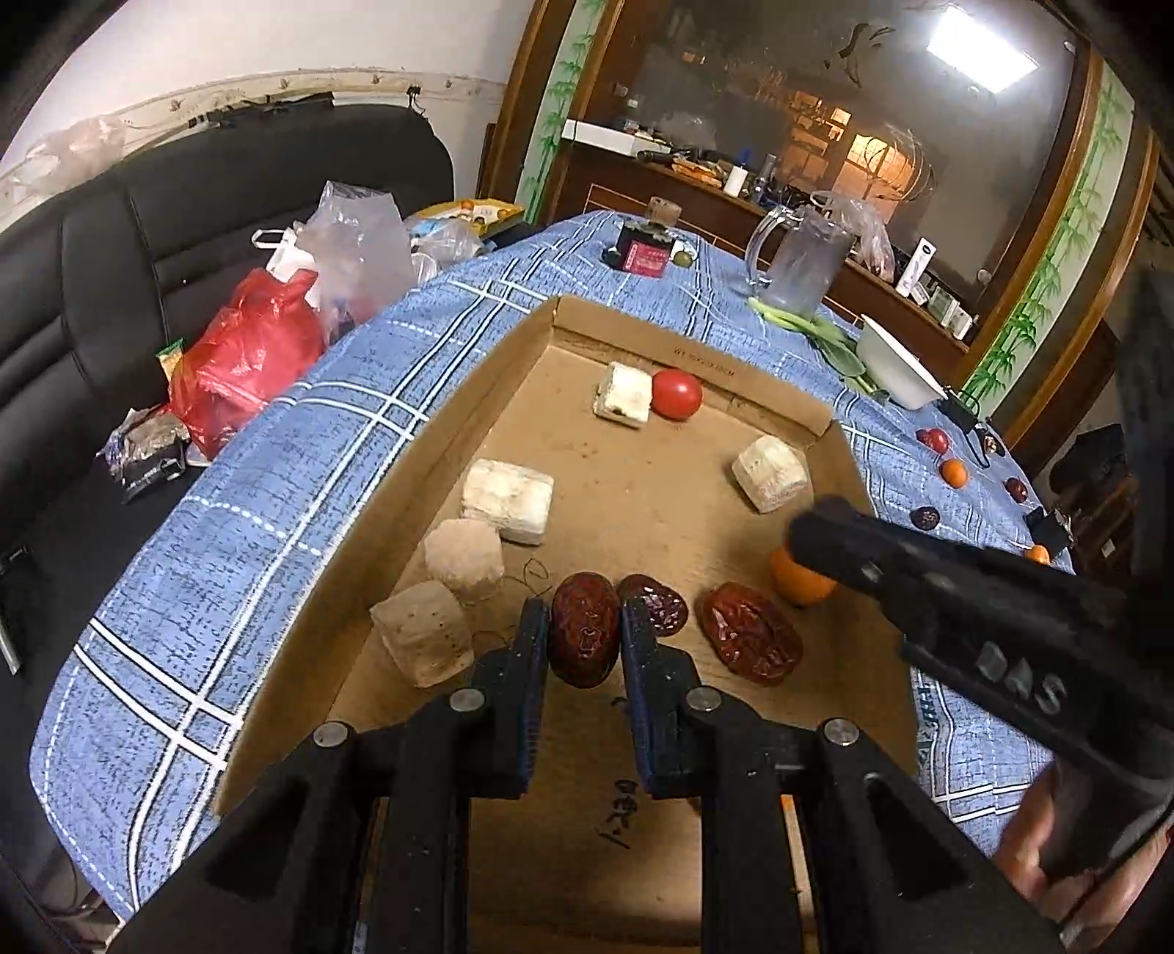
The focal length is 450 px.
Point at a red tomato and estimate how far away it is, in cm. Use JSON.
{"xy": [674, 389], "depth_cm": 24.7}
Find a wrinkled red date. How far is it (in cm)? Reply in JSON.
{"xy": [752, 637], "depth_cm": 15.2}
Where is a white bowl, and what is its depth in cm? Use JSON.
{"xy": [894, 369], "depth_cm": 41.0}
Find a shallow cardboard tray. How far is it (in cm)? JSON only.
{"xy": [654, 501], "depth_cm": 21.1}
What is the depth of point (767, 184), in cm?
90.7
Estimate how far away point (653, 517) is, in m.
0.203
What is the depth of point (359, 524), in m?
0.119
